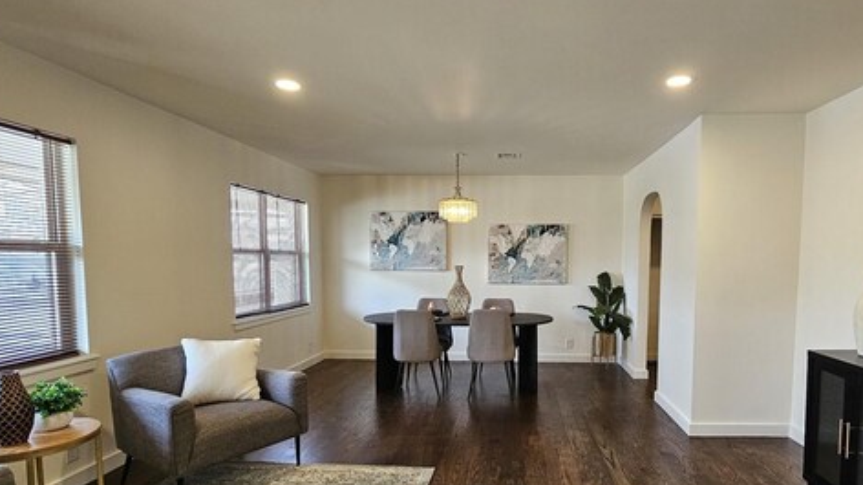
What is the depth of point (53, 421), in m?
2.211
